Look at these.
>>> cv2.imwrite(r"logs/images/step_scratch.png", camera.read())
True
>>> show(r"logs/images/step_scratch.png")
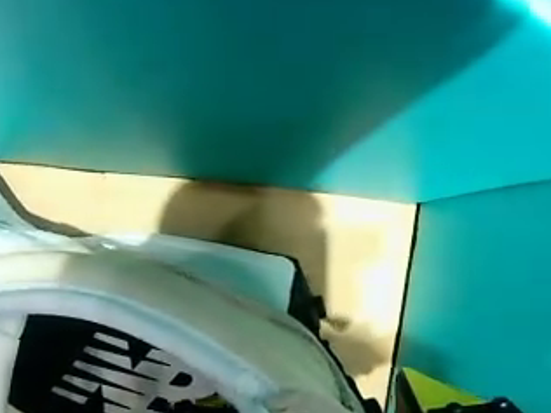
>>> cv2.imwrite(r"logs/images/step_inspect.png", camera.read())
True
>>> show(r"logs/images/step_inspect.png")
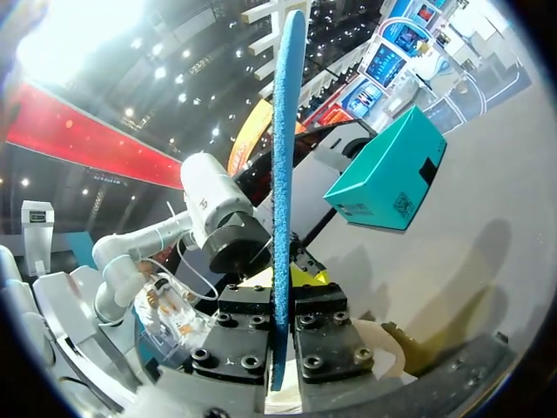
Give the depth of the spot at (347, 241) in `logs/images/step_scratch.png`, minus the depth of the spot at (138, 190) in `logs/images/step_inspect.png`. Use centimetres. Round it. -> -469 cm.
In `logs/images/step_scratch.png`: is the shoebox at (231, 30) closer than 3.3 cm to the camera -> Nope.
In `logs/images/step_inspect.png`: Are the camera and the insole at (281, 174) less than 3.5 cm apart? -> Nope.
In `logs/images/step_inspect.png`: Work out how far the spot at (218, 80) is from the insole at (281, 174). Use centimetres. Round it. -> 653 cm.
